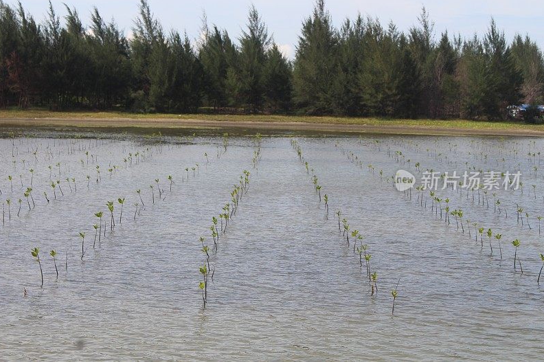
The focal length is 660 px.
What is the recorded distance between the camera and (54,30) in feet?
167

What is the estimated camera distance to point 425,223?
11045 mm

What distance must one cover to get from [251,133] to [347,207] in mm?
24549

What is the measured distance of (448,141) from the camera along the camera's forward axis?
32708 mm

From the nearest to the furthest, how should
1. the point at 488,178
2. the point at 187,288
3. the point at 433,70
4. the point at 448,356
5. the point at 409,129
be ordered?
the point at 448,356 < the point at 187,288 < the point at 488,178 < the point at 409,129 < the point at 433,70

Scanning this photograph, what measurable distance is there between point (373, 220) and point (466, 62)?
1727 inches

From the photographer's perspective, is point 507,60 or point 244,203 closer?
point 244,203

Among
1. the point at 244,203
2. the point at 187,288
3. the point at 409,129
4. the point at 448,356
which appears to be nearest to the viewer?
the point at 448,356

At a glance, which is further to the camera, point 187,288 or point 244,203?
point 244,203

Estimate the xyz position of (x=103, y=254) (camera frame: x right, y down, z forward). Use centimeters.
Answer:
(-216, 94, 847)

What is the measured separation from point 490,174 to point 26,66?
38.9m

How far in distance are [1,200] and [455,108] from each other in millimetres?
45993

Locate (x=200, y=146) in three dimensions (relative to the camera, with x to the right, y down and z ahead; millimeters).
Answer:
(-2816, -1360, 26158)

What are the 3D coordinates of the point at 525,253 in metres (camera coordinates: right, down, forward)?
(3.46, 0.99, 9.02)

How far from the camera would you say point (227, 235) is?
9.77 m

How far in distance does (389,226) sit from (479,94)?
41006 millimetres

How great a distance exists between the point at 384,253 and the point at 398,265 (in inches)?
25.8

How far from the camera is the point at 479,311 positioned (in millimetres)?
6558

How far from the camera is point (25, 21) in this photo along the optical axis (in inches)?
1992

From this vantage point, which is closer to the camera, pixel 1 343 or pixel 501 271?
pixel 1 343

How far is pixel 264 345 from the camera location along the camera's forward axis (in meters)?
5.63

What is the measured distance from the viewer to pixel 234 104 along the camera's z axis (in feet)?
170

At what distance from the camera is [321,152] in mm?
24966
